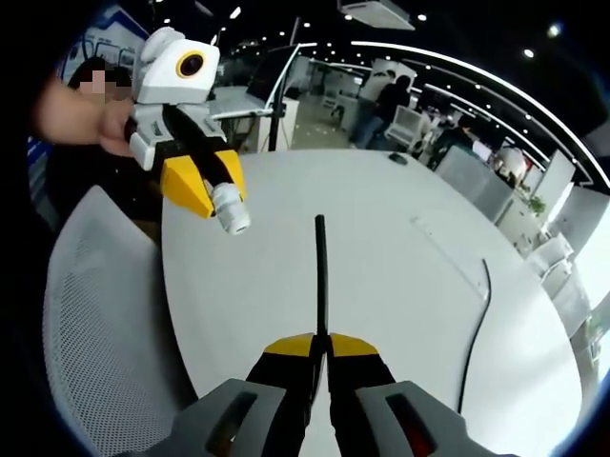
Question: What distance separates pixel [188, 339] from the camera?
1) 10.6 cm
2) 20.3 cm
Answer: 2) 20.3 cm

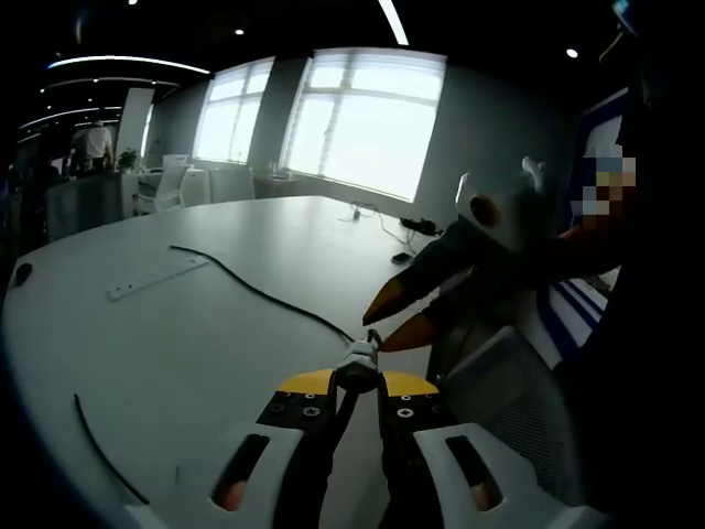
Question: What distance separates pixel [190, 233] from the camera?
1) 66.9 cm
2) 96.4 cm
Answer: 1) 66.9 cm

